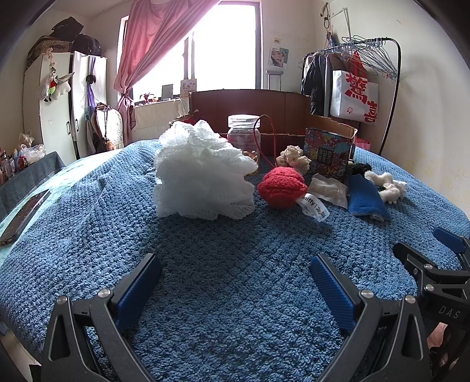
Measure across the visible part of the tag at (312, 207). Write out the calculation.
True size ≈ 1.8 cm
Opposite edges: (305, 215), (320, 200)
Apparent size = √((320 − 305)² + (215 − 200)²) = 21 px
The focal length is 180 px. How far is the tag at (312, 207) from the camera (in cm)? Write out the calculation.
Depth = focal length × true size ÷ apparent size = 180 × 1.8 ÷ 21 = 15.4 cm
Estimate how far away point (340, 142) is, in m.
0.200
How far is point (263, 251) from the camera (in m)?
0.118
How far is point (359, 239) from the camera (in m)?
0.124
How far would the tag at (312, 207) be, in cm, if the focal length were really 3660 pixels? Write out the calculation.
Depth = focal length × true size ÷ apparent size = 3660 × 1.8 ÷ 21 = 313.7 cm
